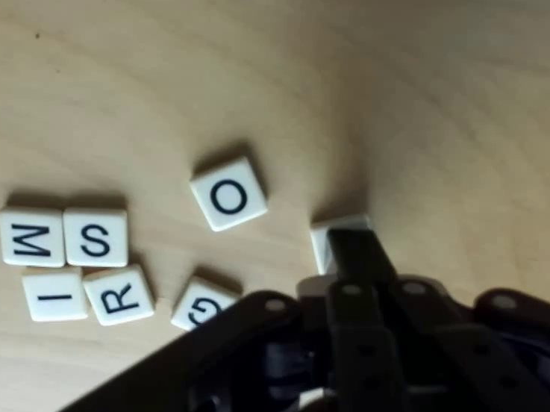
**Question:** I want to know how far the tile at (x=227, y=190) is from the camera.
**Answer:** 16.4 centimeters.

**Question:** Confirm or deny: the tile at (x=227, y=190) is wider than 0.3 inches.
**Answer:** Yes.

